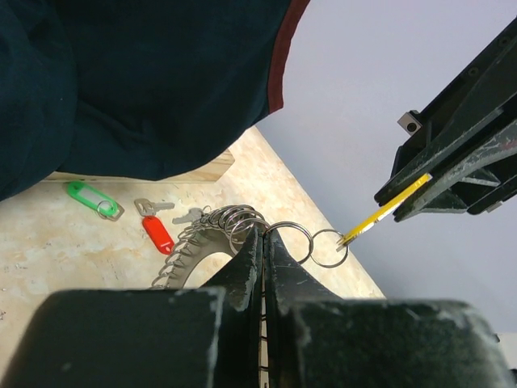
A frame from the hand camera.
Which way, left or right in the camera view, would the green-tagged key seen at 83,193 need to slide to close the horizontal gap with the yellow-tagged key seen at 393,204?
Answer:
right
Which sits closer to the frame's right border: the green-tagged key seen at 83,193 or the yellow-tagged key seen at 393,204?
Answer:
the yellow-tagged key
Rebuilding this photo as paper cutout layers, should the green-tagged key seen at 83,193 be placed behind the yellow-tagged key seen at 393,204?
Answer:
yes
